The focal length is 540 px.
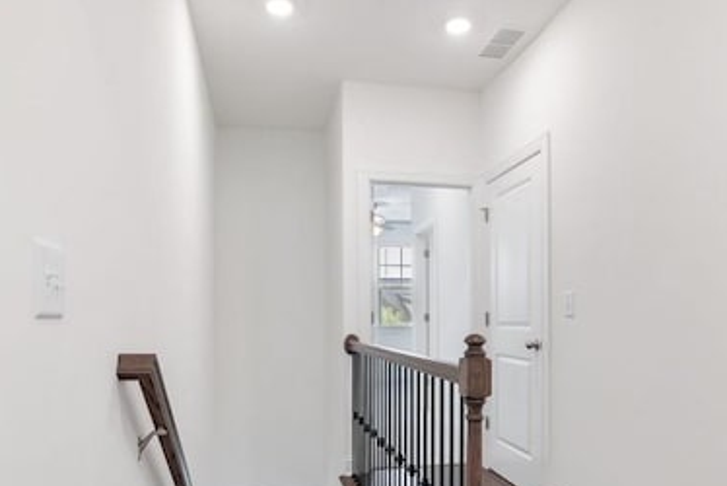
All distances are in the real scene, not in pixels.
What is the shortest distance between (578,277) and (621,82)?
91cm

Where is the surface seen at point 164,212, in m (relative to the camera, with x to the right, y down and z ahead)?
(-0.81, -0.11, 2.29)

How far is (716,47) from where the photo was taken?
199 centimetres

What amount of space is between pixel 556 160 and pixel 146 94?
2.08 metres

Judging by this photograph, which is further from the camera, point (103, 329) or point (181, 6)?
point (181, 6)

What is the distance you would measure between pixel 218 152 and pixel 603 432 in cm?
380

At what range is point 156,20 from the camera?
213cm

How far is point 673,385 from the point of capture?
2.01 metres

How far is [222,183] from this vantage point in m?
4.86

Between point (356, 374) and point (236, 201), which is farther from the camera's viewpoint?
point (236, 201)

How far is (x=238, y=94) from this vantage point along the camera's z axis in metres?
4.27

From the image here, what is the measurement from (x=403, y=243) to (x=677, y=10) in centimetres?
586

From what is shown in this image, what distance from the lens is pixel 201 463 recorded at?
3382mm

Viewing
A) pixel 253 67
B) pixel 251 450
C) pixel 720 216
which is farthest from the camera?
pixel 251 450

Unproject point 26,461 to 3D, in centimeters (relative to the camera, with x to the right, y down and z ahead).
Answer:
(-54, 35, 86)

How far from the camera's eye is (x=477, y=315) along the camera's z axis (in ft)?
12.7

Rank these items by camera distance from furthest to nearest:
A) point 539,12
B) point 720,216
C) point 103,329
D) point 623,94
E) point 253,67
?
point 253,67 > point 539,12 > point 623,94 > point 720,216 > point 103,329

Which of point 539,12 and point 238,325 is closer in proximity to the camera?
point 539,12

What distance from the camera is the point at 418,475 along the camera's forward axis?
2.04 m

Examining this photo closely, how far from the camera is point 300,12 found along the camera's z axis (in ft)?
10.3

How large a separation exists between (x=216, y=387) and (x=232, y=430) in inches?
15.9

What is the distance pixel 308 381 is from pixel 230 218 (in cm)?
158

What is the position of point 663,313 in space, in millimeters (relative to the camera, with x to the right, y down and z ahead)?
(1199, 288, 2103)
